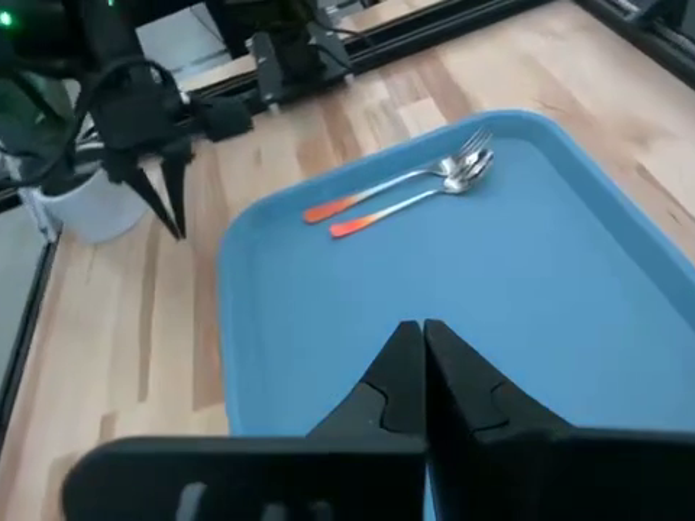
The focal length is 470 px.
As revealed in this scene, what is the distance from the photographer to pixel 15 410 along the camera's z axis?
0.456m

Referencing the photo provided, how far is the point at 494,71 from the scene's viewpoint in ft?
1.847

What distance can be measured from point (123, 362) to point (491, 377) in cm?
45.4

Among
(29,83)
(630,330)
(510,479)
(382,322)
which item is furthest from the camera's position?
(29,83)

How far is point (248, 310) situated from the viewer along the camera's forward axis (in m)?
0.440

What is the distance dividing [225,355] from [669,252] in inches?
13.94

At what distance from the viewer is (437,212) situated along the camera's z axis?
1.480 feet

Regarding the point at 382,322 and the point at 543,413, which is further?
the point at 382,322

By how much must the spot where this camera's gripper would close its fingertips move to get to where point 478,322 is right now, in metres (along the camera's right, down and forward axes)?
(0.089, 0.029, 0.261)

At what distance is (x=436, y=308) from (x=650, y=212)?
19.9 centimetres

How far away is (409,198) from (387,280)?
0.320 ft

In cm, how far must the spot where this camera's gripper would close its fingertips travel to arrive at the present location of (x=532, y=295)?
29.3

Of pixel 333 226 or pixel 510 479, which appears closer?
pixel 510 479

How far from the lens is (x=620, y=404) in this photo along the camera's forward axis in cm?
30.2

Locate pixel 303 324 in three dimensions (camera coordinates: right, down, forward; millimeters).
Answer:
(-39, 57, 420)

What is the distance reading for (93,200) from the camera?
0.535m

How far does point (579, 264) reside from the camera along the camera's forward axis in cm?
37.3

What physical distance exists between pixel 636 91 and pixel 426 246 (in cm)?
28.2

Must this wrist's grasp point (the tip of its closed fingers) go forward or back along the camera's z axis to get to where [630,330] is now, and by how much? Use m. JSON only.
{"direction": "forward", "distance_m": 0.220}

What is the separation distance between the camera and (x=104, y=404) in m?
0.431

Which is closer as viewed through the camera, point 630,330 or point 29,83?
point 630,330

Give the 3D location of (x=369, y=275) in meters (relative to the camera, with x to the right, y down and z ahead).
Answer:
(0.021, 0.014, 0.430)

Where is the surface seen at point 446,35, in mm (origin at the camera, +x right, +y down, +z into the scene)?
(134, -304, 630)

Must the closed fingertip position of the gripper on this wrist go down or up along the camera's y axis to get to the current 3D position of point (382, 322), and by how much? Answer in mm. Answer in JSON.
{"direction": "down", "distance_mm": 32}

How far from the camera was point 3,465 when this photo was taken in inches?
16.61

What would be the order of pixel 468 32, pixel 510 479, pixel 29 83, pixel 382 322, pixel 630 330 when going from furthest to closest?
pixel 468 32 → pixel 29 83 → pixel 382 322 → pixel 630 330 → pixel 510 479

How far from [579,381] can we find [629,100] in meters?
0.317
